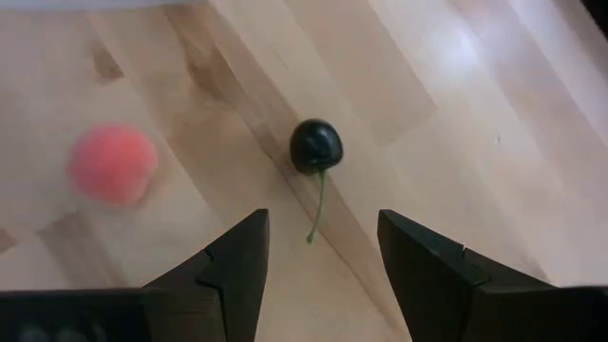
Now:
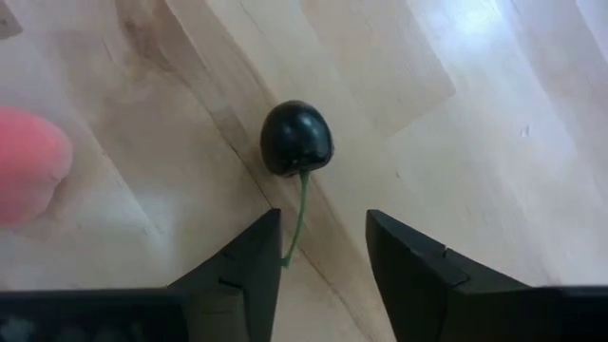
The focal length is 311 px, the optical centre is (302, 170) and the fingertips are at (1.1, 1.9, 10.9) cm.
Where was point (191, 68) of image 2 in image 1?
[237, 96]
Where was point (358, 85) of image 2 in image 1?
[361, 106]
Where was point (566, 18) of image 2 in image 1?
[527, 50]
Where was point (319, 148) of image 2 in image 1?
[333, 152]
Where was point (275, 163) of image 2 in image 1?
[301, 164]
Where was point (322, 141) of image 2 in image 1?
[335, 147]
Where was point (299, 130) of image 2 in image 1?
[318, 139]
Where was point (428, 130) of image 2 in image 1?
[418, 140]
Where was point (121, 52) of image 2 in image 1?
[187, 86]
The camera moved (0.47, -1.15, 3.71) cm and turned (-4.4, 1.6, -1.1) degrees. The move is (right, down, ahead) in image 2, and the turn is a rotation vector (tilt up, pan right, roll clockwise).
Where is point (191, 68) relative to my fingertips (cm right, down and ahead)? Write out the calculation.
Match in image 1: (237, 96)
Lens distortion: small
Corrected for the turn = (237, 96) rotated by (4.4, -1.6, 1.1) degrees = (228, 68)
Shift in x = 228 − 191 = 37 px
Pixels from centre = 228 − 302 = -74 px
Depth = (focal length × move right − pixels from centre × move ahead) ÷ shift = (311 × 0.47 − (-74) × 3.71) ÷ 37 = (146.17 − (-274.54)) ÷ 37 = 420.71 ÷ 37 = 11.4 cm
Right of the camera = (x − centre x) × depth ÷ focal length = (191 − 302) × 11.4 ÷ 311 = -4.1 cm
Down from the camera = (y − centre y) × depth ÷ focal length = (68 − 170) × 11.4 ÷ 311 = -3.7 cm
Offset = (right, down, depth) − fingertips = (-4.1, -3.7, 11.4) − (1.1, 1.9, 10.9) = (-5.2, -5.6, 0.5) cm
Would closing now pinch that exact spot? no
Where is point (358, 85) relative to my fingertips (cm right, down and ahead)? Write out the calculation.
Match in image 1: (361, 106)
Lens distortion: small
Corrected for the turn = (361, 106) rotated by (4.4, -1.6, 1.1) degrees = (355, 82)
Shift in x = 355 − 358 = -3 px, too small to triangulate
Depth ≈ 12.7 cm
Right of the camera = (x − centre x) × depth ÷ focal length = (358 − 302) × 12.7 ÷ 311 = 2.3 cm
Down from the camera = (y − centre y) × depth ÷ focal length = (85 − 170) × 12.7 ÷ 311 = -3.5 cm
Offset = (right, down, depth) − fingertips = (2.3, -3.5, 12.7) − (1.1, 1.9, 10.9) = (1.2, -5.4, 1.8) cm
Would closing now pinch that exact spot? no
